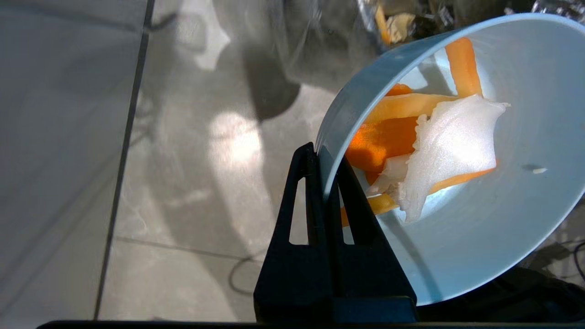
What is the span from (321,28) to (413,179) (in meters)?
0.425

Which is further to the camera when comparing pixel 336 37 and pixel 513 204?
pixel 336 37

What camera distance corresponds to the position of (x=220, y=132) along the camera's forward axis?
0.508 metres

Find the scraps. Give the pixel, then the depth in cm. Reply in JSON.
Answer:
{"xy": [438, 145], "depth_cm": 11.4}

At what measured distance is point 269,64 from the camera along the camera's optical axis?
483mm

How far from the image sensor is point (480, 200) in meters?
0.151

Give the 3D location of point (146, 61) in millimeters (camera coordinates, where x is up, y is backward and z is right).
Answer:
(161, -446, -223)

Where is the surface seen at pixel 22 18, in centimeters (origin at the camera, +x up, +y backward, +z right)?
(7.6, -15.1, -13.8)

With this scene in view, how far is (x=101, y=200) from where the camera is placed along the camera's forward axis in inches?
14.10

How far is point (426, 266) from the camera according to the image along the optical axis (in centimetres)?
14.5

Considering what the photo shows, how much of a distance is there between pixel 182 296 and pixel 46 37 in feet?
1.845

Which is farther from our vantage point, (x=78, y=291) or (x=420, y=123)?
(x=78, y=291)

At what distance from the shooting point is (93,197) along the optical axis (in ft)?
1.073

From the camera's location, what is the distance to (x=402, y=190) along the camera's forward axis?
0.397 feet

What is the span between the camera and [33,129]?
7.22 inches

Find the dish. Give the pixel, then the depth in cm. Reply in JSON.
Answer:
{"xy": [484, 238], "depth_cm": 14.2}

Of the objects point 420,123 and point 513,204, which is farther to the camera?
point 513,204

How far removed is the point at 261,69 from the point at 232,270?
1.315 ft

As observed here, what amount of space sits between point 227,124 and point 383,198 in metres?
0.412
